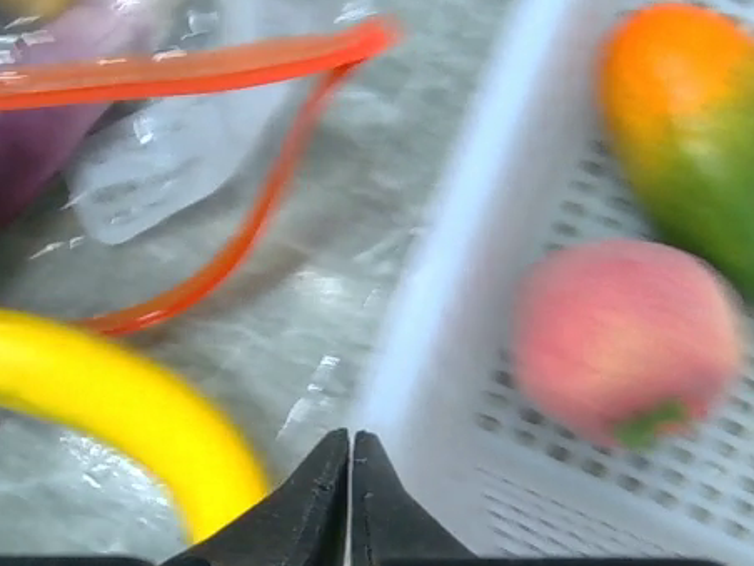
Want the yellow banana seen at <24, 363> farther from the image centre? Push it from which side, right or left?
Right.
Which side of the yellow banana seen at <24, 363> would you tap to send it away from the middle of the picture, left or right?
Right.
